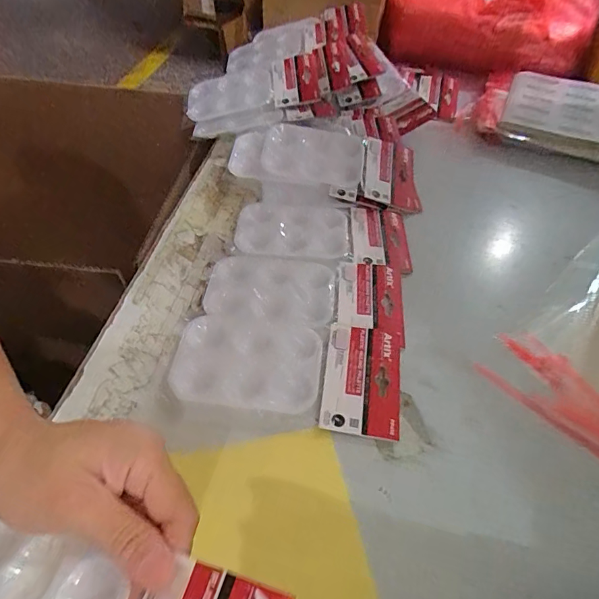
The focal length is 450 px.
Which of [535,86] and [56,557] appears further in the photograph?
[535,86]

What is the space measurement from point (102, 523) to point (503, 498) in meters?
0.270

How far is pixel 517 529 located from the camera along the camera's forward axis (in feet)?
1.015

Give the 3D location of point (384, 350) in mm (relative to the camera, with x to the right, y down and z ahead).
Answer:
(76, 45, 396)

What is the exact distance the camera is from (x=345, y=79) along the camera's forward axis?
640 millimetres

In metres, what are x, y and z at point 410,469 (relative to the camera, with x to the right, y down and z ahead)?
(0.084, 0.129, 0.338)

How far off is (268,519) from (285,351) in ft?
0.450

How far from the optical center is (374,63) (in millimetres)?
655

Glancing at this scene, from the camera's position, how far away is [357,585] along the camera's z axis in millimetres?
290

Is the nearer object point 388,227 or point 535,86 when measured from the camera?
point 388,227

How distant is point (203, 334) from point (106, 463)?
0.671 ft

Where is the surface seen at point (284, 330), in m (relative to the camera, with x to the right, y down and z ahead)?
(-0.014, 0.028, 0.408)

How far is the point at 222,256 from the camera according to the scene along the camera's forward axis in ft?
1.560

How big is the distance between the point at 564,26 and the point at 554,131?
0.221 metres

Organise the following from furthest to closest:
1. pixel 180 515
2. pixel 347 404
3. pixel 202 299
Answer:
pixel 202 299, pixel 347 404, pixel 180 515

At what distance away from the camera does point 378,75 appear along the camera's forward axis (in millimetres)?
639

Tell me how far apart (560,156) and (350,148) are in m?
0.301

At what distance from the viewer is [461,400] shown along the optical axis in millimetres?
376

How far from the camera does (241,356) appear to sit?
391mm

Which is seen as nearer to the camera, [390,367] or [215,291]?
[390,367]

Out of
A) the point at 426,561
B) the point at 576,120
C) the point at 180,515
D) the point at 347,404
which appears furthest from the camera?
the point at 576,120

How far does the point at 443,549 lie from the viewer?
11.95 inches

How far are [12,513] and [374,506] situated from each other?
226 millimetres
